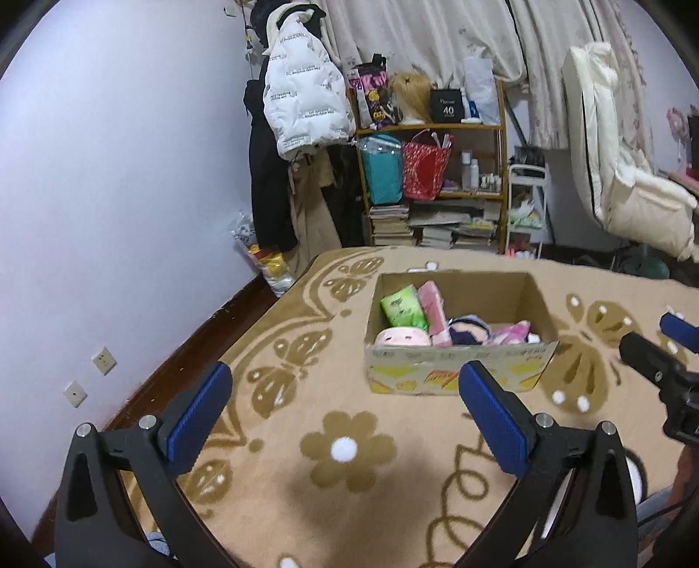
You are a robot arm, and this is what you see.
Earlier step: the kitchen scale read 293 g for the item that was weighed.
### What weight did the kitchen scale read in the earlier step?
The kitchen scale read 293 g.

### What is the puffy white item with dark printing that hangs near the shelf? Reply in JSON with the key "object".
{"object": "jacket"}

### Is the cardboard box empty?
No, the cardboard box has several items in it.

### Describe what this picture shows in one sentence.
A gripper camera looks over a tan flower-patterned surface with an open cardboard box of assorted items on it, in front of a cluttered shelf and hanging coats.

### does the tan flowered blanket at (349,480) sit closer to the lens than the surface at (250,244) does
yes

